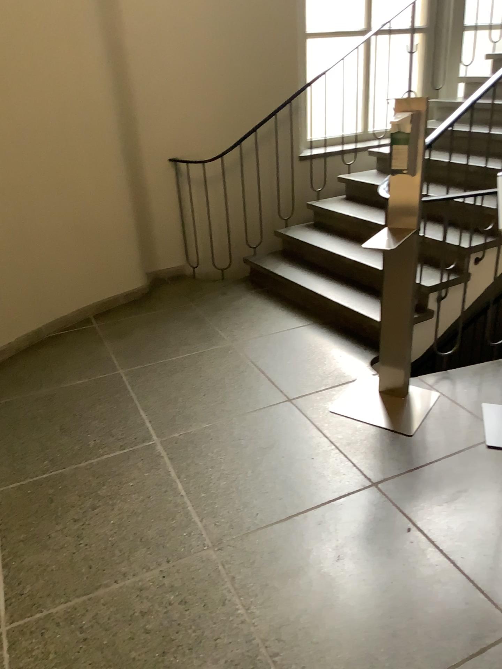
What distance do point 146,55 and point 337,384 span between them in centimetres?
266

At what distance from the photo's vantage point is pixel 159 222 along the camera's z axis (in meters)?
4.29

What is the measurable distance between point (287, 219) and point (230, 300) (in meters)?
1.17

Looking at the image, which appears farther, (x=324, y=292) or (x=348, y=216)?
(x=348, y=216)

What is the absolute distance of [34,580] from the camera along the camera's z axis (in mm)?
1817

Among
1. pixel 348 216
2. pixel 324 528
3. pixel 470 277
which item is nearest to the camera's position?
pixel 324 528

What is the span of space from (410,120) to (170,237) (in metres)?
2.50

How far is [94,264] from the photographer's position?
12.5ft

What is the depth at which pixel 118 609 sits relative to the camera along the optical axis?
1.70 m

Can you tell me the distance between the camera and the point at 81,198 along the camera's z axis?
3600mm

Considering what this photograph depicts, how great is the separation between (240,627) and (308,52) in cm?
435

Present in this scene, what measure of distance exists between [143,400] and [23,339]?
110 centimetres

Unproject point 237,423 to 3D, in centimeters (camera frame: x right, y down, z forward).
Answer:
(-6, 45, 258)

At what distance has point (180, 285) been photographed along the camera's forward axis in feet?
14.3

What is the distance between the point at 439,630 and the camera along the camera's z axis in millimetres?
1592

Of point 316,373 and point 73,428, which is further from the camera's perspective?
point 316,373

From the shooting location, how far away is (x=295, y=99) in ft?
14.9

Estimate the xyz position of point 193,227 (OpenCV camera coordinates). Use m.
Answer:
(-0.45, -0.80, 4.45)

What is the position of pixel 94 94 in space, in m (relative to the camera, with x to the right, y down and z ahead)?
(-0.98, -1.47, 3.50)

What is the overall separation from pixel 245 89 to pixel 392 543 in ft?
11.6

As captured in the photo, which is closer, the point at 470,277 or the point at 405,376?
the point at 405,376

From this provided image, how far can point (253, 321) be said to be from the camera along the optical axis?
3631 mm

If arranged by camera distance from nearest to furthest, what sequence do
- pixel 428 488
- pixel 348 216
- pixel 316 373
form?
pixel 428 488 → pixel 316 373 → pixel 348 216
